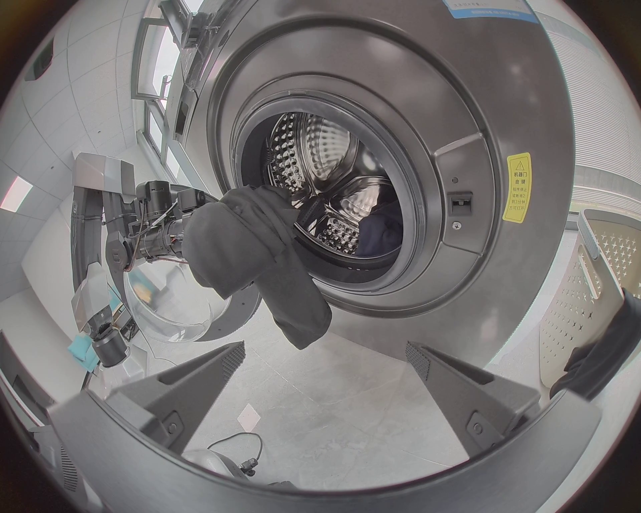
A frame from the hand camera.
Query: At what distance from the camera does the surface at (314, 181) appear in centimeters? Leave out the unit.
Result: 57
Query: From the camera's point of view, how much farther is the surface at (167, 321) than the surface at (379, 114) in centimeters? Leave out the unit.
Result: 27
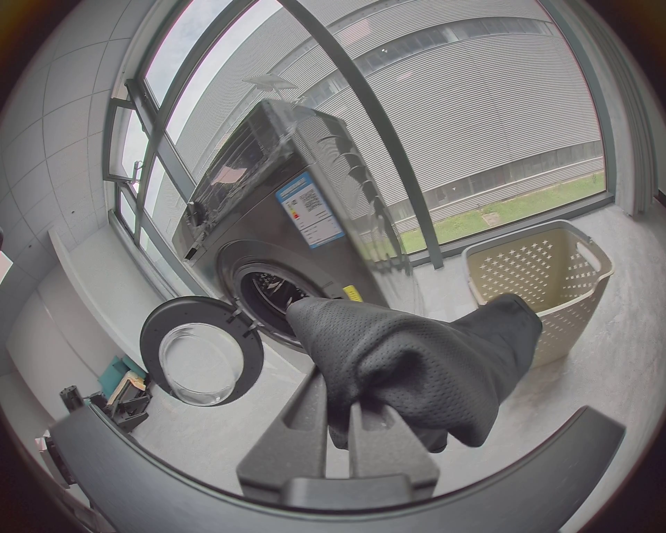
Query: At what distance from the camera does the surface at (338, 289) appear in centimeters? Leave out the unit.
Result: 35
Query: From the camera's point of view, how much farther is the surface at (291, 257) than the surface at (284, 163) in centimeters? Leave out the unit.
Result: 12
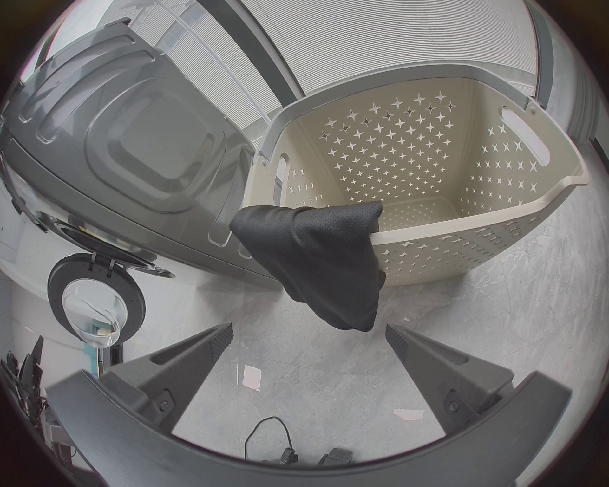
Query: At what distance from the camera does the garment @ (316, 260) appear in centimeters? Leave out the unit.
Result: 11
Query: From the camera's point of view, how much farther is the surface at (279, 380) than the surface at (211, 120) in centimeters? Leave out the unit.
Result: 9
